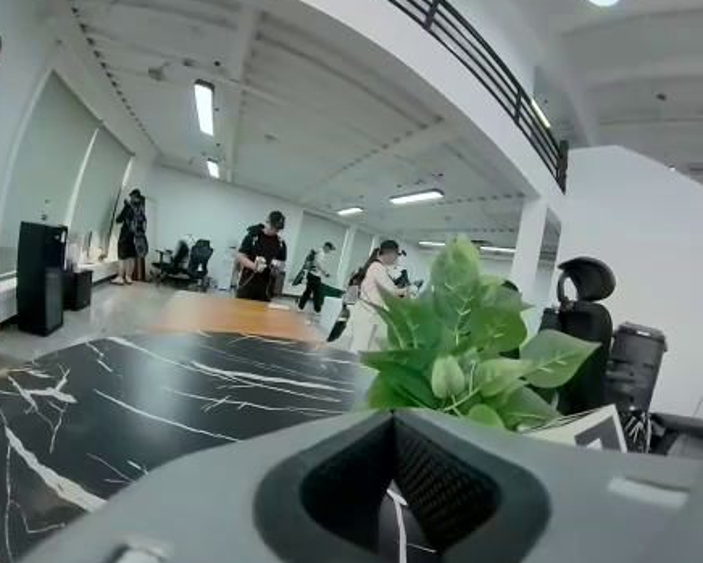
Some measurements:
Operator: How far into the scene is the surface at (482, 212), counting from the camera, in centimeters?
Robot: 393.7 cm from the camera.
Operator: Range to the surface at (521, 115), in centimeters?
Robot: That's 223.6 cm.
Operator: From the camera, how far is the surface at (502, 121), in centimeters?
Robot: The surface at (502, 121) sits about 182.6 cm away.
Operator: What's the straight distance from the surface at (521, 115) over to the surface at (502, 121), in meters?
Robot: I'd say 0.929 m.
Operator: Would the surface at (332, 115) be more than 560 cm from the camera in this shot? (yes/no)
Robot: no
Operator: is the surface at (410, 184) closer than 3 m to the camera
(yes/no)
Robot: no
